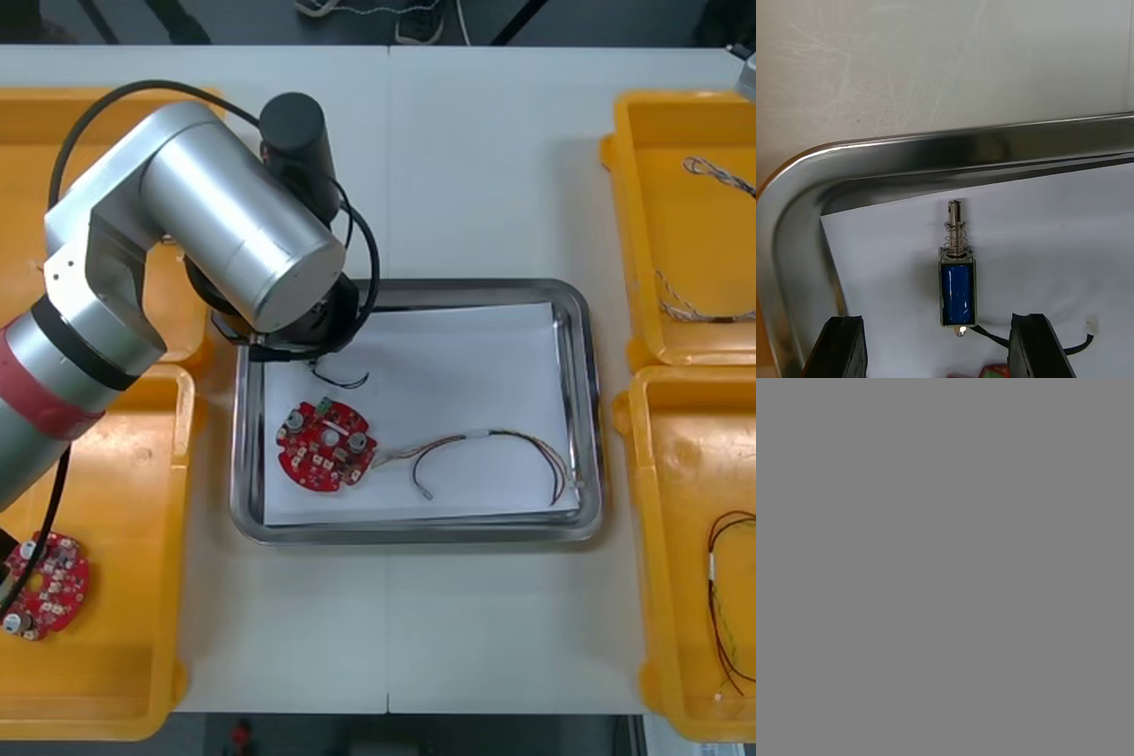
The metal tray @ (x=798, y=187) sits 10.3cm from the camera.
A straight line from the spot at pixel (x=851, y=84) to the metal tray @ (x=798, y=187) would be 4.6cm long.
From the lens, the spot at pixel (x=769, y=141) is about 12.8cm away.
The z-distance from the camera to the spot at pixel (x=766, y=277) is 11.2cm.
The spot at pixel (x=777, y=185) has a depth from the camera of 10.3cm.
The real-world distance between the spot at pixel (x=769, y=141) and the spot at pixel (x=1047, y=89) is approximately 11.4cm.
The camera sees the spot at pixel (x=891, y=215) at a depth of 13.8cm.
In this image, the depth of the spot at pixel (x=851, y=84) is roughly 12.4cm.
